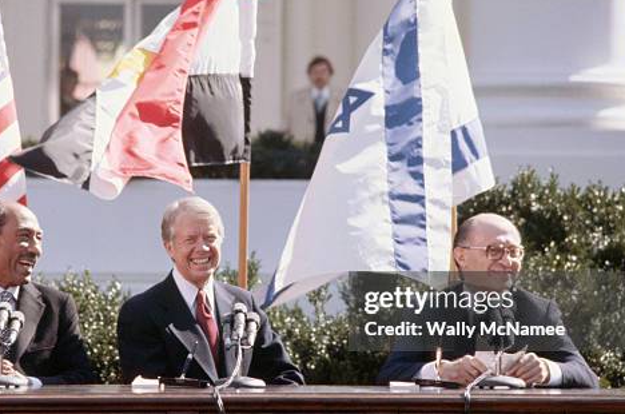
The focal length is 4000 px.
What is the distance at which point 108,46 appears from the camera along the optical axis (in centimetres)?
3446

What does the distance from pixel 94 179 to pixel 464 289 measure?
8.26 feet

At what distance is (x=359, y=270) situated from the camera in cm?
1717

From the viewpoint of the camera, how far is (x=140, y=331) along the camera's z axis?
15.7 metres

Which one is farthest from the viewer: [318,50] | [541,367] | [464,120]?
[318,50]

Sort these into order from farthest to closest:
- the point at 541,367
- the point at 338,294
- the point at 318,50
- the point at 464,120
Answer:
the point at 318,50 → the point at 338,294 → the point at 464,120 → the point at 541,367

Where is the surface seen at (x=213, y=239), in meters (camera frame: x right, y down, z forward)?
(-0.39, 0.13, 15.82)

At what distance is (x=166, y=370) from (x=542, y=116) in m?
9.62

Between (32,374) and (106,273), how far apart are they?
27.6 feet

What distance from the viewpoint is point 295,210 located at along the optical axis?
81.2 feet

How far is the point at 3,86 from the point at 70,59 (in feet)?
50.7

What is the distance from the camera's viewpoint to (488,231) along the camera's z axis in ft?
51.4

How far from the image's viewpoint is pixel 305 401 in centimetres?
1374

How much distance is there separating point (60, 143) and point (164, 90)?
523 mm

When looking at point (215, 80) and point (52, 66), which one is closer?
point (215, 80)

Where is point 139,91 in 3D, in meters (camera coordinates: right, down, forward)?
(-0.77, -0.51, 17.82)

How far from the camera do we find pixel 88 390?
46.9 ft

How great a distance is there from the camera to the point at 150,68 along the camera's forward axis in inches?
709

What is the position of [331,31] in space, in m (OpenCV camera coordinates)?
(0.16, -1.48, 33.66)

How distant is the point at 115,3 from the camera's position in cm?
3430

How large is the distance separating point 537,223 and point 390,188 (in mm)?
4350

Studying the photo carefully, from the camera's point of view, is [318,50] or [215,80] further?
[318,50]

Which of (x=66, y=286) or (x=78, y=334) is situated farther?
(x=66, y=286)
